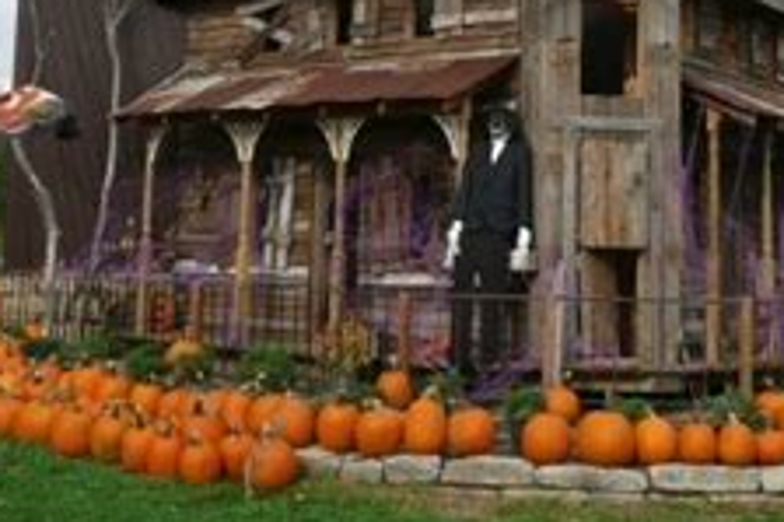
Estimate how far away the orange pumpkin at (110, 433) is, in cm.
1028.9
